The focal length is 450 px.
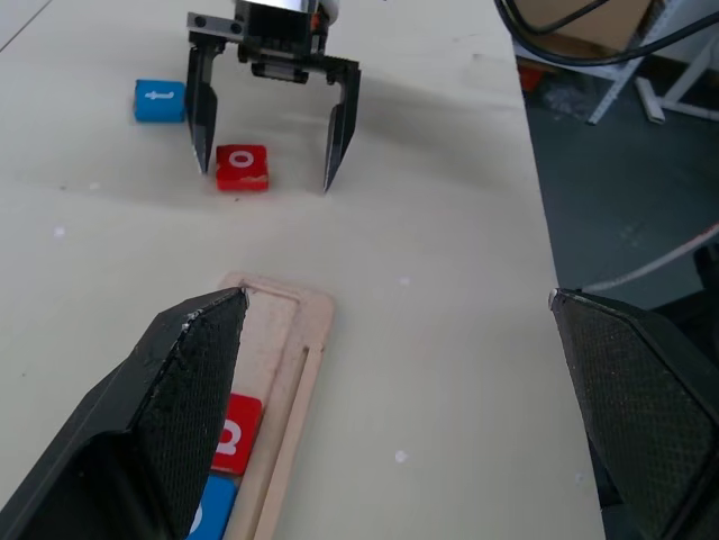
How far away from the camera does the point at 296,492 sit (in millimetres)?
186

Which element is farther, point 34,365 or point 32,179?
point 32,179

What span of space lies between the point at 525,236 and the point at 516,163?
0.235 feet

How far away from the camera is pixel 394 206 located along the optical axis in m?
0.28

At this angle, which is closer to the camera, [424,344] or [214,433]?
[214,433]

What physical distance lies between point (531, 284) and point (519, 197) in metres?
0.07

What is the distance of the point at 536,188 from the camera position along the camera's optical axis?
319mm

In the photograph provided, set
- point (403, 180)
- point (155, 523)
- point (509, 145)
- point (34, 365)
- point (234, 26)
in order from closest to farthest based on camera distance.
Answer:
point (155, 523) < point (34, 365) < point (234, 26) < point (403, 180) < point (509, 145)

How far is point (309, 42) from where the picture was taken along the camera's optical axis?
0.24 meters

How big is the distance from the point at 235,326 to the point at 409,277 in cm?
16.8

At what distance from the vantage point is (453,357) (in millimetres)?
232

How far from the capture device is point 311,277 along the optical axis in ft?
0.80

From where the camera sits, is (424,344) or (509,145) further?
(509,145)

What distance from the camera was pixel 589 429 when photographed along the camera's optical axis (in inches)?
3.45

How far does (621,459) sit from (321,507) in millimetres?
141

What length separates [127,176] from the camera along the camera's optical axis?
0.828 feet

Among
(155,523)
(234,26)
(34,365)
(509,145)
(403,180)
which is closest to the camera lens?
(155,523)

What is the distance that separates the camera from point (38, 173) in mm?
241

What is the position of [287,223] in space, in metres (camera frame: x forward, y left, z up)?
(0.259, 0.042, 0.028)

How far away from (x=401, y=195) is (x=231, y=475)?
0.19 meters

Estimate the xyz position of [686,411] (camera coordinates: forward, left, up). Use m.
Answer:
(0.061, -0.046, -0.020)

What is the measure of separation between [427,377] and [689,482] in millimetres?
165

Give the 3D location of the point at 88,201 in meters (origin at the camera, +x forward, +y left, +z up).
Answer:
(0.239, 0.147, 0.038)
